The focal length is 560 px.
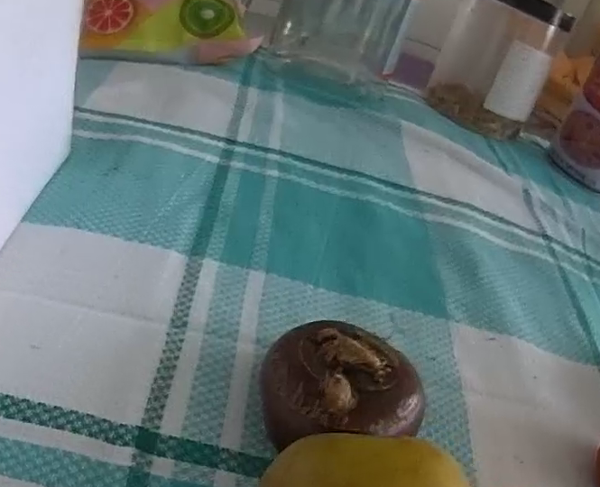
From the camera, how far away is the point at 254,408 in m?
0.15

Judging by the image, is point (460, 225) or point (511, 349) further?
point (460, 225)

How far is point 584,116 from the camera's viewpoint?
387 mm

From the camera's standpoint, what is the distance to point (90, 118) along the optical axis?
26.2 cm

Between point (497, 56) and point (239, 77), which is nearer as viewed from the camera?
point (239, 77)

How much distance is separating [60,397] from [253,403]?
55mm

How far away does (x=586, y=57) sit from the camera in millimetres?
2105

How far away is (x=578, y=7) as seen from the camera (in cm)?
228.1

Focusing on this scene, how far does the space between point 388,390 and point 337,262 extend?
8.4 cm

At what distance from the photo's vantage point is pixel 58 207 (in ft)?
0.66

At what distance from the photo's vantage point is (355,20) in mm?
357

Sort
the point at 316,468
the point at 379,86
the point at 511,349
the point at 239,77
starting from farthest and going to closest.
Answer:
the point at 379,86 > the point at 239,77 > the point at 511,349 > the point at 316,468

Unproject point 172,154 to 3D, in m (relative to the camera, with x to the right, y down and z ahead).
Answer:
(-0.057, -0.042, 0.250)

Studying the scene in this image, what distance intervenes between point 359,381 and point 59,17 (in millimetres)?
156

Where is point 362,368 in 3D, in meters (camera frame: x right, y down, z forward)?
(0.016, 0.032, 0.141)

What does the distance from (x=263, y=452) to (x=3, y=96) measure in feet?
0.43

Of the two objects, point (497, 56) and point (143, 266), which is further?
point (497, 56)

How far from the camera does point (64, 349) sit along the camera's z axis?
0.15 metres

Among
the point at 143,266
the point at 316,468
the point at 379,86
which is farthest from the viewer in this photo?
the point at 379,86

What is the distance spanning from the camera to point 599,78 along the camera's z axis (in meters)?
0.37

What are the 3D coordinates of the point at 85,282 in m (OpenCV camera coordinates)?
(-0.070, 0.011, 0.172)

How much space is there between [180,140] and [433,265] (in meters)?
0.13

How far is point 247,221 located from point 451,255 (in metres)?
0.09
